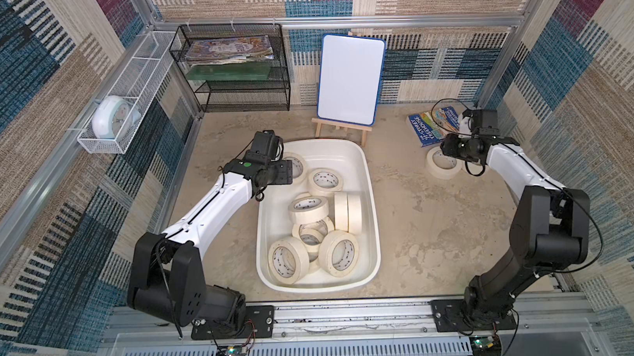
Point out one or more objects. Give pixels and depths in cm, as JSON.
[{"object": "green book on shelf", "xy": [206, 70], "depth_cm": 101.2}, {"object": "tape roll", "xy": [338, 251], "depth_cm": 84.8}, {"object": "colourful book on shelf", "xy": [205, 50], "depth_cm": 85.7}, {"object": "tape roll", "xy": [287, 264], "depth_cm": 83.2}, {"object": "black wire mesh shelf", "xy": [244, 67], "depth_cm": 106.0}, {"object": "white round alarm clock", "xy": [112, 117], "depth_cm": 63.4}]
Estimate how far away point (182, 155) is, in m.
1.146
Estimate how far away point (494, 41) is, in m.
1.059
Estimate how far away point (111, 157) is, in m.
0.778
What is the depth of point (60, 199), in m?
0.630
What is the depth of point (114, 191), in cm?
78.7
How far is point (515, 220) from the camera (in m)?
0.526
